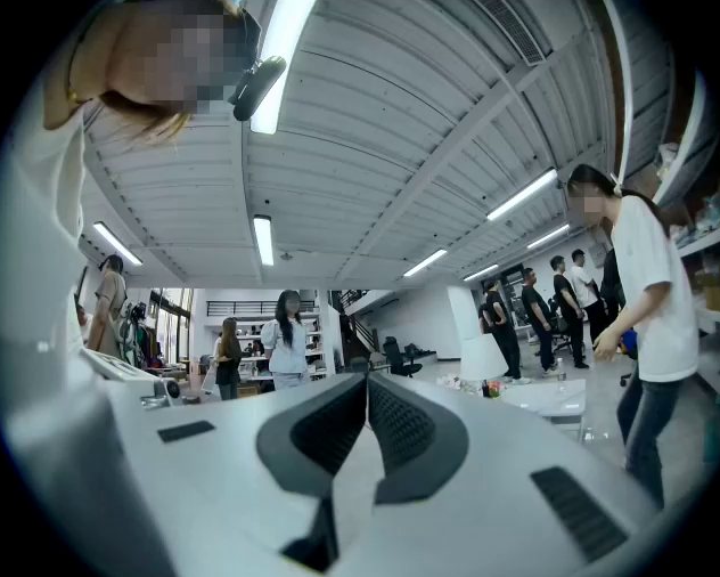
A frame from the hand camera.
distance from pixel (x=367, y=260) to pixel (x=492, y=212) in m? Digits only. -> 2.78
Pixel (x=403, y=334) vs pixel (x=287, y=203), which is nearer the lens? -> pixel (x=287, y=203)
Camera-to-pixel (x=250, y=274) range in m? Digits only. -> 3.87
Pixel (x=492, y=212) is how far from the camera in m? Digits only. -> 2.14
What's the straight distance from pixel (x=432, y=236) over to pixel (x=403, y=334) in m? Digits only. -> 4.66
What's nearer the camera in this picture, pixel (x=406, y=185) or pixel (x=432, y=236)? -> pixel (x=406, y=185)
